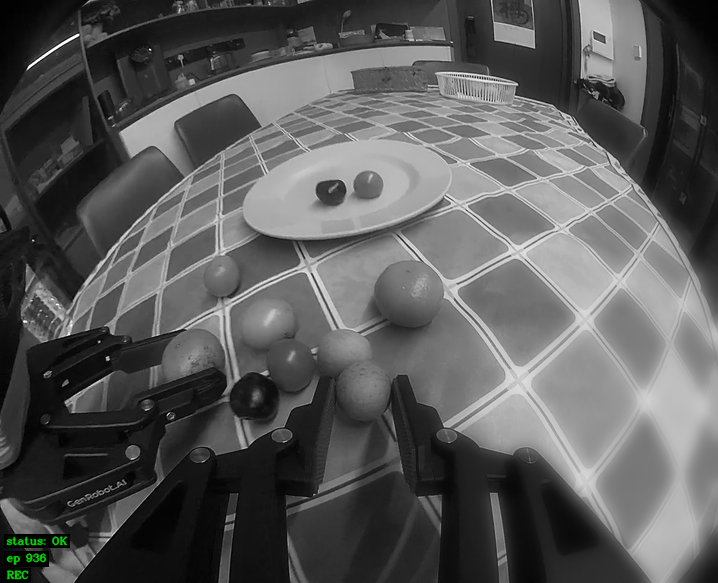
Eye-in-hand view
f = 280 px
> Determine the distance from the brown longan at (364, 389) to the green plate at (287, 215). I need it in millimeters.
Around 197 millimeters.
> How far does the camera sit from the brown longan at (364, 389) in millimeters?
About 112 millimeters.
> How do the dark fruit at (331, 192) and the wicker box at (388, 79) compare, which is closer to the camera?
The dark fruit.
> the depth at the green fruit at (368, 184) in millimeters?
240 millimeters, roughly.
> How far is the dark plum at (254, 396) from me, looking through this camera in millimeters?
Roughly 129 millimeters.
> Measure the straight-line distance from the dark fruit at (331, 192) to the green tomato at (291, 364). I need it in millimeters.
Around 171 millimeters, point to point.
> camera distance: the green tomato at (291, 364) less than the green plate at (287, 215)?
Yes.
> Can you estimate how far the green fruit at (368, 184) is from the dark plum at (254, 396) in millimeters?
Around 204 millimeters, point to point.
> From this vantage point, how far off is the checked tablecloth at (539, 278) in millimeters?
It's about 175 millimeters away.
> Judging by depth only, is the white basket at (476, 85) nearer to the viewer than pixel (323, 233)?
No.
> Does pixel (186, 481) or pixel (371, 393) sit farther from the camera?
Farther: pixel (371, 393)
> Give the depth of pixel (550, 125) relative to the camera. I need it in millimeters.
I'd say 436 millimeters.
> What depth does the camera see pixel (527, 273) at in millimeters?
Pixel (527, 273) sits about 179 millimeters away.
